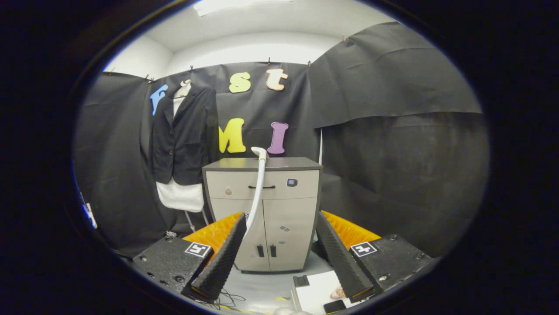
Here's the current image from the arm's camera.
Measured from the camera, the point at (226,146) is 1.10 meters away.
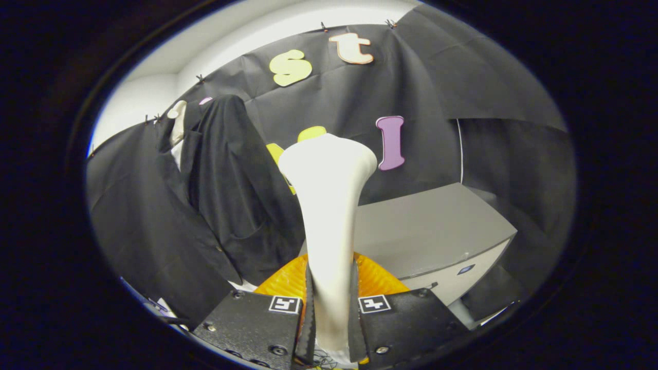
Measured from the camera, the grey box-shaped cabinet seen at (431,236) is 0.31 meters away.
